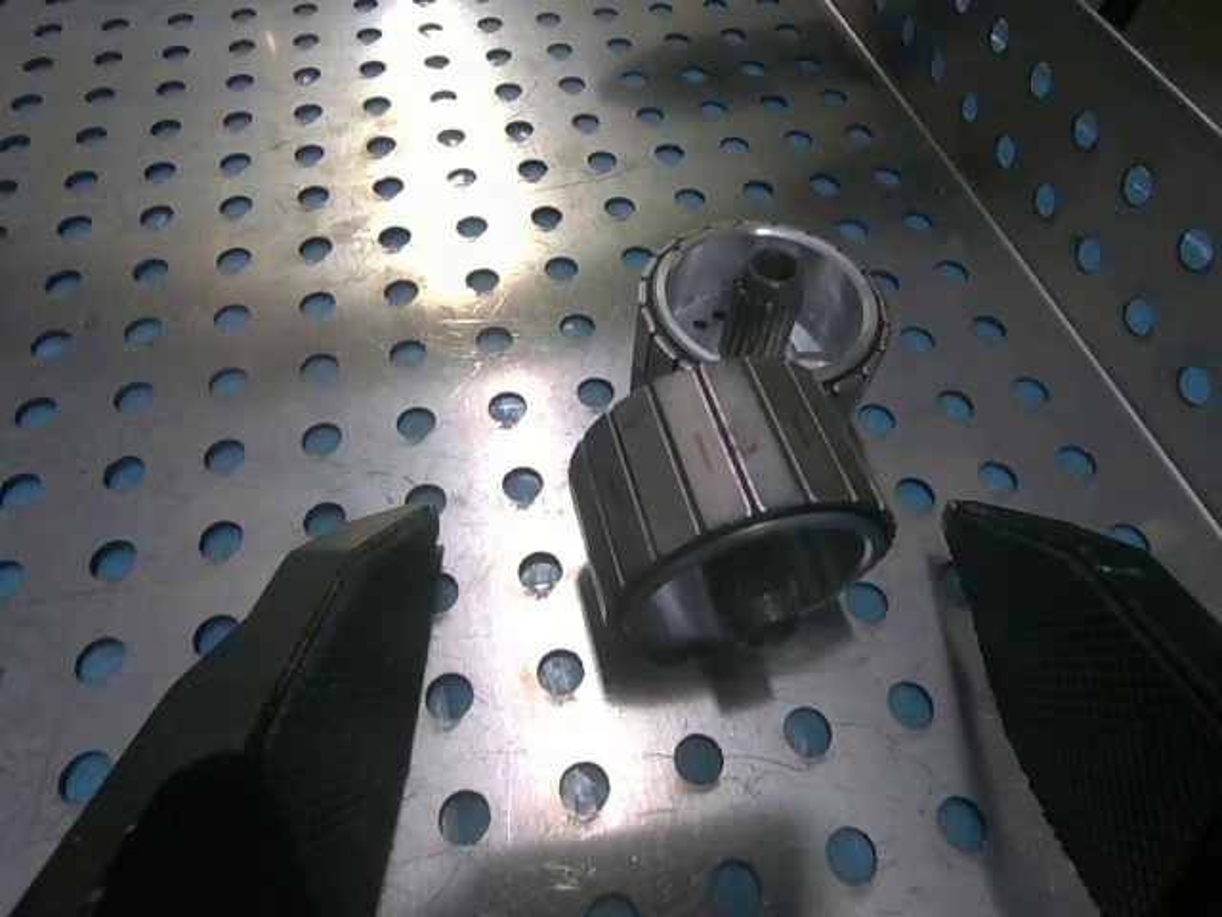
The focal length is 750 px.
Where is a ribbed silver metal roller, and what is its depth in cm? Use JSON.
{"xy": [732, 511], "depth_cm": 8.5}
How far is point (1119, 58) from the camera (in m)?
0.13
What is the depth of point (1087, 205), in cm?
14.0
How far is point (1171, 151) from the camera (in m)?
0.13
